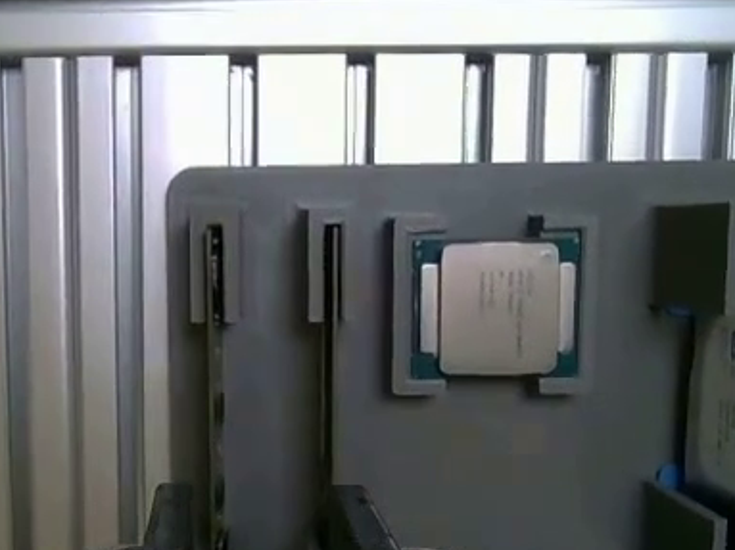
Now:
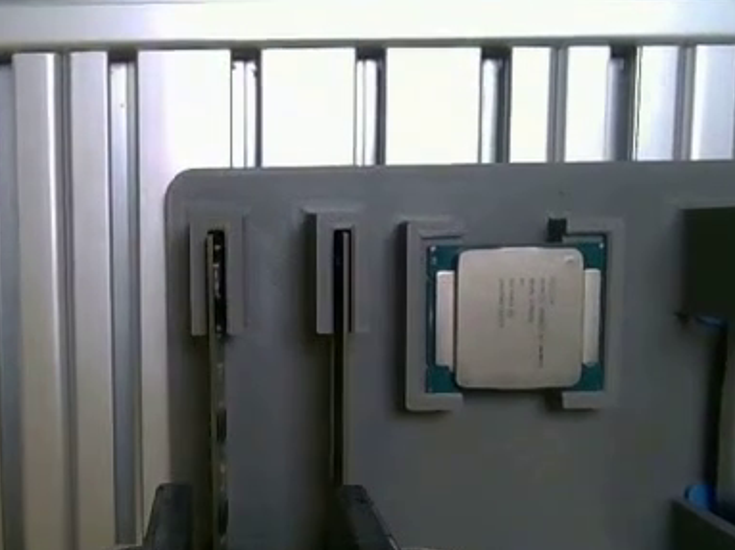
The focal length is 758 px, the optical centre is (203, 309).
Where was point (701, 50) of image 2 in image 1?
[672, 58]
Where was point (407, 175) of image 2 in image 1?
[395, 173]
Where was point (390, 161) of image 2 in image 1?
[378, 161]
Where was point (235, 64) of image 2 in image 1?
[233, 68]
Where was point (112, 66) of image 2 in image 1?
[116, 70]
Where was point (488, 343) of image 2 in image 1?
[470, 332]
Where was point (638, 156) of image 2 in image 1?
[612, 156]
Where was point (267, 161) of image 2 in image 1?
[263, 161]
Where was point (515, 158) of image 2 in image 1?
[497, 158]
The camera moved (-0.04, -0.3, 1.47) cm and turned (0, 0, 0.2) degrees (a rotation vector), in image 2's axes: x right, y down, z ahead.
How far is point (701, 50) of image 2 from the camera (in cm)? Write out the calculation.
In image 1: (672, 58)
Lens distortion: small
Corrected for the turn = (672, 58) rotated by (0, 0, -0.2) degrees = (671, 56)
Parallax in x = 671 - 701 = -30 px
Pixels from centre = 671 - 203 = 468 px
Depth = (focal length × move right - pixels from centre × move ahead) / parallax = (758 × (-0.04) - 468 × 1.47) / (-30) = (-30.32 - 687.96) / (-30) = -718.28 / (-30) = 23.9 cm
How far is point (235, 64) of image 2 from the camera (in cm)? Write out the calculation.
In image 1: (233, 68)
Lens distortion: small
Corrected for the turn = (233, 68) rotated by (0, 0, -0.2) degrees = (232, 68)
Parallax in y = 68 - 64 = 4 px, too small to triangulate
Depth ≈ 24.6 cm
